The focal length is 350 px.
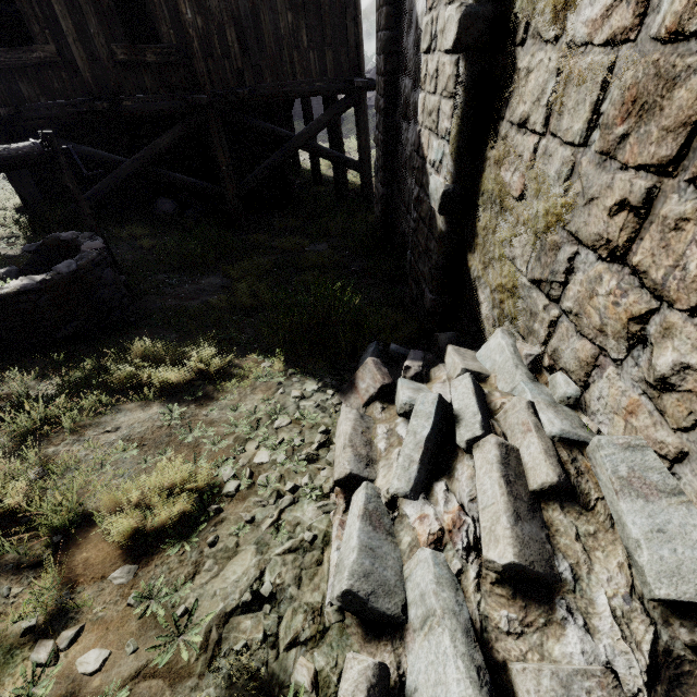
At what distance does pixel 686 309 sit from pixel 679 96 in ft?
3.04

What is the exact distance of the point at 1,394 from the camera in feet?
11.1

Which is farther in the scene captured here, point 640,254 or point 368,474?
point 368,474

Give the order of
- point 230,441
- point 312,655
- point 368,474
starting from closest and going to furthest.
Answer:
1. point 312,655
2. point 368,474
3. point 230,441

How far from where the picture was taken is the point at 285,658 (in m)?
1.65

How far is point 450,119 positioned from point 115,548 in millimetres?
4238

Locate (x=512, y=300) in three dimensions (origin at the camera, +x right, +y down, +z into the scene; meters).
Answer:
(1.41, -0.42, 2.99)

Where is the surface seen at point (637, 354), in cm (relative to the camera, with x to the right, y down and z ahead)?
(153, 3, 184)

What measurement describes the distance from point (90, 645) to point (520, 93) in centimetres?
436

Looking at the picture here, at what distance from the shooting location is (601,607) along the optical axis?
5.07ft

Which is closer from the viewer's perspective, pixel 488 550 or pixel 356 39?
pixel 488 550

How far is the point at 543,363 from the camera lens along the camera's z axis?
269 cm

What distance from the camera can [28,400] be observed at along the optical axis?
316 cm

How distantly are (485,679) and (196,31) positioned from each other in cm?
1183

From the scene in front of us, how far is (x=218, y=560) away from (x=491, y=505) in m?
1.59

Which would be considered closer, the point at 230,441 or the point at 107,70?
the point at 230,441

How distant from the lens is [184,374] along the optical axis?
12.1 feet

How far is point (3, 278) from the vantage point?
496 cm

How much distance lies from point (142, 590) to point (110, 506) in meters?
0.64

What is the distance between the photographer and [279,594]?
190cm

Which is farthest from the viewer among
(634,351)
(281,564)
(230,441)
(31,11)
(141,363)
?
(31,11)

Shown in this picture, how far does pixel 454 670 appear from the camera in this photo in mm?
1343

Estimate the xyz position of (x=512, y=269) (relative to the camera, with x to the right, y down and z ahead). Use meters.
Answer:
(1.38, -0.67, 2.94)
